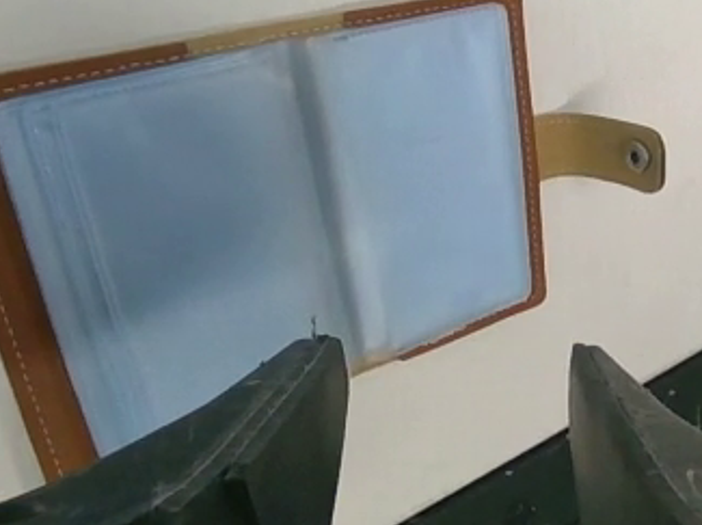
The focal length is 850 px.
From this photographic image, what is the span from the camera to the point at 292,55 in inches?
8.60

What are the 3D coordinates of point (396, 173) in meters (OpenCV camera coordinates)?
(0.013, -0.025, 0.239)

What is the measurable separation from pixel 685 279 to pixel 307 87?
18.7cm

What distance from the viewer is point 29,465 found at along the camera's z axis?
0.22 m

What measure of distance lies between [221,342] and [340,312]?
35 mm

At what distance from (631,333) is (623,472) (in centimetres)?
24.7

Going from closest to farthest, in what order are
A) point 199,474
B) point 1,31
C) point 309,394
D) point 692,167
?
point 199,474, point 309,394, point 1,31, point 692,167

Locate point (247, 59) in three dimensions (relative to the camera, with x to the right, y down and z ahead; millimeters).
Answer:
(-25, -50, 213)

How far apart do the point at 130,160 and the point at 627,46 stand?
0.563 feet

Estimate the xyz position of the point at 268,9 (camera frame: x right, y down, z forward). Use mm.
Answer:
(-20, -64, 220)

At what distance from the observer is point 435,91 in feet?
0.78

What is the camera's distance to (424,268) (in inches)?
9.90

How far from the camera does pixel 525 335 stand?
0.29m

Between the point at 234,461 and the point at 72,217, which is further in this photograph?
the point at 72,217

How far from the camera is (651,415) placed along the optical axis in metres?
0.10

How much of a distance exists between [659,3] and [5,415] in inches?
9.37

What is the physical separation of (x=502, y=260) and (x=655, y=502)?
0.626 feet

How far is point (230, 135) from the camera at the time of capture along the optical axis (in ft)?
0.71

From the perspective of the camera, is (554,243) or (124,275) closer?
(124,275)

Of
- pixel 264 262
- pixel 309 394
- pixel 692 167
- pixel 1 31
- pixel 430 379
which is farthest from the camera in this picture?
pixel 692 167

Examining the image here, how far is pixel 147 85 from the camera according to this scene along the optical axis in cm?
20.4

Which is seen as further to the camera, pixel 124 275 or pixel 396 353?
pixel 396 353

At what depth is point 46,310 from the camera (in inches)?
8.16
